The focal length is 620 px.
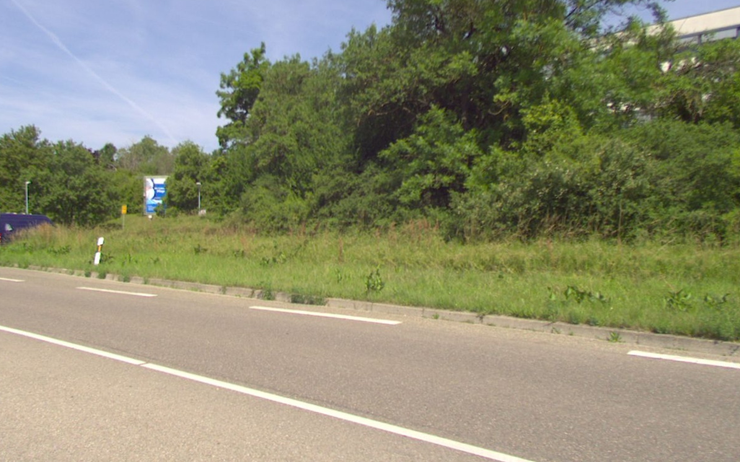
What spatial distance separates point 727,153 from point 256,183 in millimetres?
20149

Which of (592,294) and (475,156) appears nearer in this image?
(592,294)

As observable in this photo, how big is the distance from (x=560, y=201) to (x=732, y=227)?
3709mm

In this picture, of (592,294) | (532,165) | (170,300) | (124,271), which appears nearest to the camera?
(592,294)

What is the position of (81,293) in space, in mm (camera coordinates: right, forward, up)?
(-6558, 13409, -1384)

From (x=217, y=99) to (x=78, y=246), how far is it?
64.9 ft

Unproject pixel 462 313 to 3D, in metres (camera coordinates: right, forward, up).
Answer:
(1.34, 9.40, -1.18)

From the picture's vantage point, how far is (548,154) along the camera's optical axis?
18069 millimetres

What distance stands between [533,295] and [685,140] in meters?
9.10

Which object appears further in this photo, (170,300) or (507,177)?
(507,177)

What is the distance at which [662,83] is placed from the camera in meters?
20.7

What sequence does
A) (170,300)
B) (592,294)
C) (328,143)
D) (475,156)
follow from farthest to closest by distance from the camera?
(328,143), (475,156), (170,300), (592,294)

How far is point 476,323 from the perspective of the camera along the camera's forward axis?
916 centimetres

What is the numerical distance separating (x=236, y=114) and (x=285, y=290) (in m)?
33.9

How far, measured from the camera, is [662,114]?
22522 mm

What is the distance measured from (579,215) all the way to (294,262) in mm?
7402

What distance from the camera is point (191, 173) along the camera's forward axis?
66.9m

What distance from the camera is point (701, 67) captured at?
2083 centimetres

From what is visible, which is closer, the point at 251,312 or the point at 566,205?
the point at 251,312

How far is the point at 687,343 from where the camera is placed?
744cm

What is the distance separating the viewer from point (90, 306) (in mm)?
11105

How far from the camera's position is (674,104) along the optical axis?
22842 millimetres

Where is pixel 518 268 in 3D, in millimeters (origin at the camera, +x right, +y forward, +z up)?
(2798, 12355, -696)
